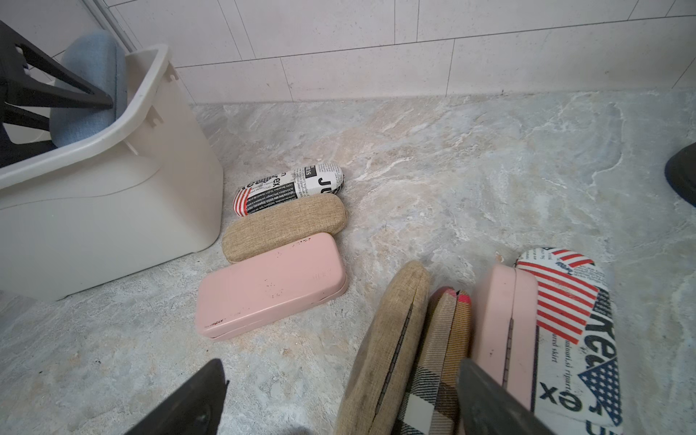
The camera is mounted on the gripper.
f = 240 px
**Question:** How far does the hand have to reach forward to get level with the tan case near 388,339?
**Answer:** Around 0.067 meters to go.

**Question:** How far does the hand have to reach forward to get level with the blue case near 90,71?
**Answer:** Around 0.222 meters to go.

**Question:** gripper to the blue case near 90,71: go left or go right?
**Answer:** Pretty sure it's left.

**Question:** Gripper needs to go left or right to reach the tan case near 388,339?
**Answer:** Right!

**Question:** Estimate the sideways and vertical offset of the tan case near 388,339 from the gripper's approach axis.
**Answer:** To line the gripper up with the tan case near 388,339 in its own frame, it should move 0.037 meters to the right and 0.061 meters down.

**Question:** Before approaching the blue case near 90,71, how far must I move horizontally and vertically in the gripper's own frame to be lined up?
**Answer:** It's 0.250 meters to the left and 0.112 meters up.

